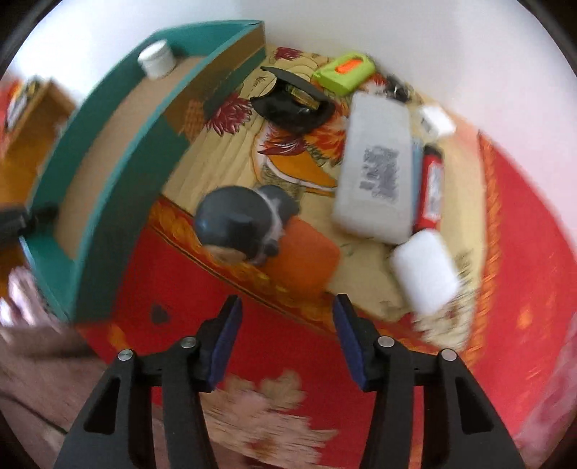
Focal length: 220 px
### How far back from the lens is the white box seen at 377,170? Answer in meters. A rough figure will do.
The depth is 0.14 meters.

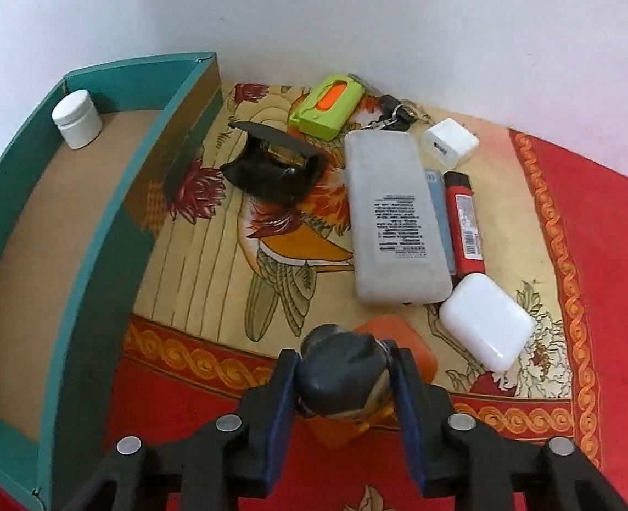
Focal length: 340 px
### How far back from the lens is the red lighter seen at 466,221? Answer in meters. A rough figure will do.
The depth is 0.22 meters.

